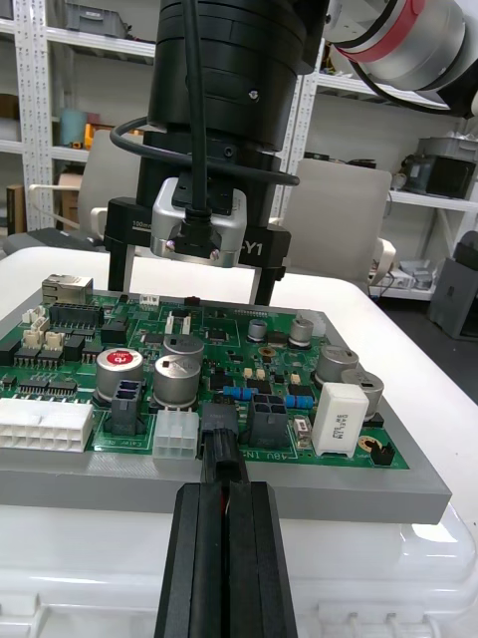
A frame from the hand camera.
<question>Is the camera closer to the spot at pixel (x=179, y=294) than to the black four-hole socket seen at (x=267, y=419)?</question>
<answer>no</answer>
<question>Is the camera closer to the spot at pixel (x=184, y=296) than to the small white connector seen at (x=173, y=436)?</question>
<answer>no</answer>
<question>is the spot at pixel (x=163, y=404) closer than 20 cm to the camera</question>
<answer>yes</answer>
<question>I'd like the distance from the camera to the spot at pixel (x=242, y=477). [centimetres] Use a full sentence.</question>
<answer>The spot at pixel (x=242, y=477) is at a depth of 11 cm.</answer>
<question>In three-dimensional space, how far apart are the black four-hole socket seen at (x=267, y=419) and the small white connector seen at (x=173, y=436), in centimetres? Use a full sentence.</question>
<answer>The small white connector seen at (x=173, y=436) lies at a distance from the black four-hole socket seen at (x=267, y=419) of about 3 cm.</answer>
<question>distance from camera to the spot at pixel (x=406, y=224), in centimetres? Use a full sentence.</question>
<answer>The spot at pixel (x=406, y=224) is at a depth of 304 cm.</answer>
